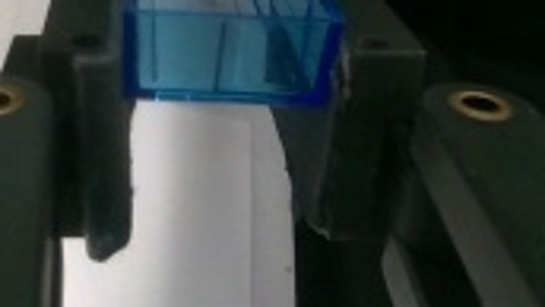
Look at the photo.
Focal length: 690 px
Question: By what amount is the spot at pixel <242, 254> deeper than the spot at pixel <413, 61>?
Answer: 6 inches

Question: I need to know which is nearer the camera, the spot at pixel <169, 267> or the spot at pixel <163, 80>.
Answer: the spot at pixel <163, 80>

Question: Estimate how far from the lens the spot at pixel <429, 102> is.
Answer: 3 inches

